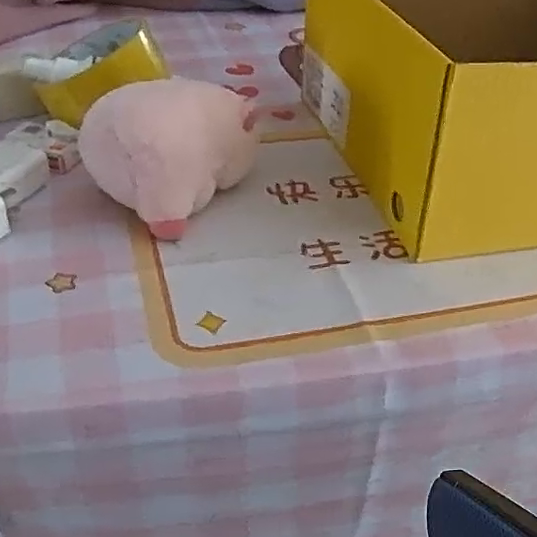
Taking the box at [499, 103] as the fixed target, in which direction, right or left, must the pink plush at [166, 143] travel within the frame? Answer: right
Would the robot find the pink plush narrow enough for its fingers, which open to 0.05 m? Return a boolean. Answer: false
